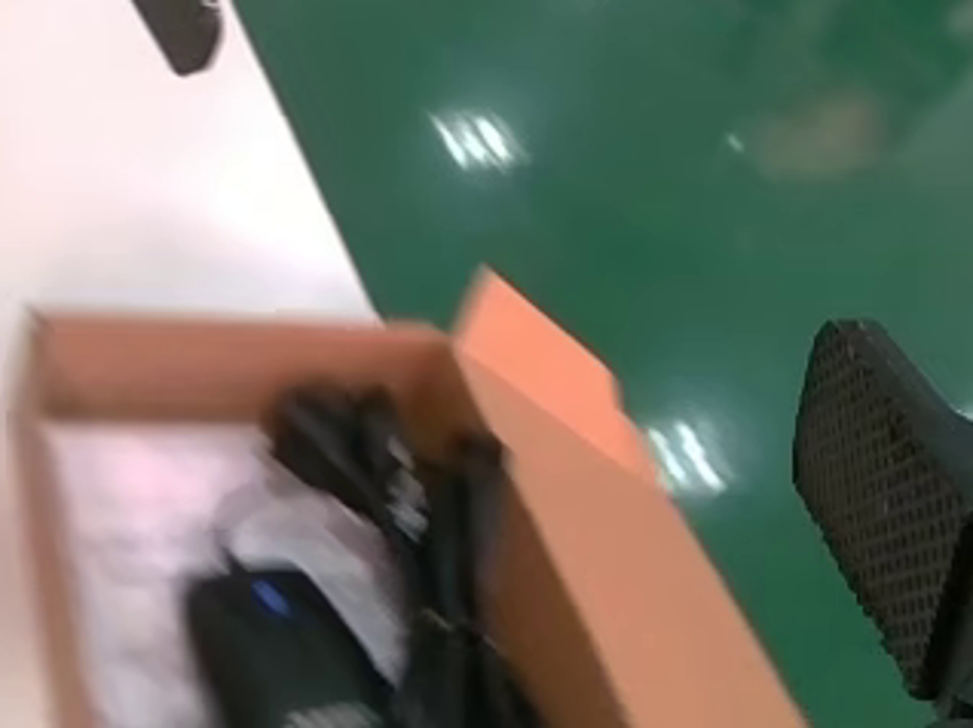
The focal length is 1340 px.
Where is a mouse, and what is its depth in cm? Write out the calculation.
Location: (289, 692)
Edges: (216, 723), (376, 672)
Span in the image = √((376 - 216)² + (723 - 672)²) = 168 px
Actual span ≈ 5.6 cm
Distance from the camera = focal length × actual span / span in the image = 1340 × 5.6 / 168 = 44.7 cm
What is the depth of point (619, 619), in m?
0.489
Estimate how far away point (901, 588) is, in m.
0.130
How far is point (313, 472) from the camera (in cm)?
52.7
